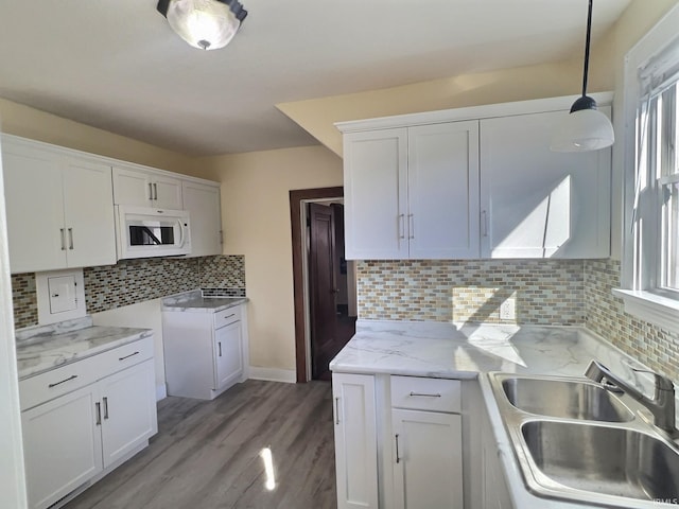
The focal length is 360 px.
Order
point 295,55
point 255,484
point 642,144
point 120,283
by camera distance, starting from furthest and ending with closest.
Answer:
point 120,283, point 255,484, point 295,55, point 642,144

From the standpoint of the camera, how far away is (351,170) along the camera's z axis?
2129 mm

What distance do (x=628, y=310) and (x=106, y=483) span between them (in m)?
3.11

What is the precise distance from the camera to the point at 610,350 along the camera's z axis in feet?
5.55

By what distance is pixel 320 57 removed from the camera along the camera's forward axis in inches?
75.4

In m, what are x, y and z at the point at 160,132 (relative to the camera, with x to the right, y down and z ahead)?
(-1.55, -1.06, 3.08)

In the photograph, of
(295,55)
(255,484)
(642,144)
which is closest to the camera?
(642,144)

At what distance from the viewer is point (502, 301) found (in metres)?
2.19

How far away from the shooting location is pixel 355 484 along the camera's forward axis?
1832mm

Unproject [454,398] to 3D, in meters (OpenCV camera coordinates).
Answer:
(0.54, 0.68, 1.68)

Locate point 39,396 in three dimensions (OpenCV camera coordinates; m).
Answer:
(-1.64, 0.77, 1.94)

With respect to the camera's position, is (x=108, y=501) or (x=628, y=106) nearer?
(x=628, y=106)

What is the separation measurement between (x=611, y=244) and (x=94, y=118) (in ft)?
11.4

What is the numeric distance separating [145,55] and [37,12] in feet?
1.43

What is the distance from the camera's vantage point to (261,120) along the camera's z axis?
284 centimetres

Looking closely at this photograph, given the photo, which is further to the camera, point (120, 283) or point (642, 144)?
point (120, 283)

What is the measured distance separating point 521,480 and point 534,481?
3 centimetres

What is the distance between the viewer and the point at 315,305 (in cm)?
390

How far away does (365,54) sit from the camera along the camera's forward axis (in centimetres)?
190

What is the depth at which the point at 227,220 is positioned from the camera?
3963 mm

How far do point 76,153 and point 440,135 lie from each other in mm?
2409

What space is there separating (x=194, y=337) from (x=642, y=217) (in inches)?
135

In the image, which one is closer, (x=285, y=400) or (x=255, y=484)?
(x=255, y=484)
